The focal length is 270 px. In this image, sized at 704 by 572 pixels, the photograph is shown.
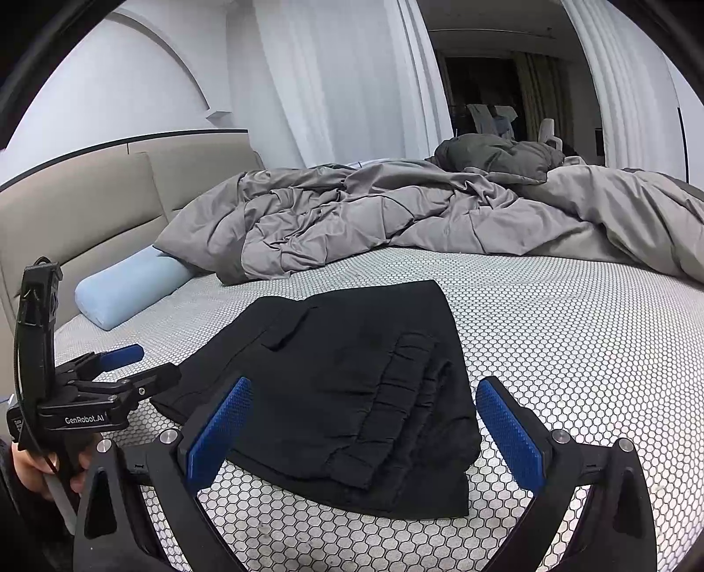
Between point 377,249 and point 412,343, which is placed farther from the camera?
point 377,249

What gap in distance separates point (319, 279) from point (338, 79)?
1.884 metres

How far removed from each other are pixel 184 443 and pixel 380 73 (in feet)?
7.438

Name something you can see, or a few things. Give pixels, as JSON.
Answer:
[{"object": "headboard", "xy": [88, 198]}]

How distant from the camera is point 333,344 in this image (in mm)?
301

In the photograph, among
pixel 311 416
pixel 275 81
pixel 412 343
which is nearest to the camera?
pixel 311 416

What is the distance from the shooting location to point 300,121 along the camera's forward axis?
1.692 metres

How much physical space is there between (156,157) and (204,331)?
1309 millimetres

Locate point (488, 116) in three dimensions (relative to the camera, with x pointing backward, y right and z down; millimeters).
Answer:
(-2383, 1535, -2160)

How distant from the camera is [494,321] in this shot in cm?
31.8

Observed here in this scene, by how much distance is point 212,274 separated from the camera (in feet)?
2.743

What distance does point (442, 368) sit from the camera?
9.08 inches

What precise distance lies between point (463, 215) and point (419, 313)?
392 millimetres

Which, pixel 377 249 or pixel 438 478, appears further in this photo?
pixel 377 249

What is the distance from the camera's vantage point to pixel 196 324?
494 millimetres

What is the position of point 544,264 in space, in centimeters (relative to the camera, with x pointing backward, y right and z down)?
(-44.7, 37.4, -7.0)

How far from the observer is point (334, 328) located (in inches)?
12.90

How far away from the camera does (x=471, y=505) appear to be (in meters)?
0.133
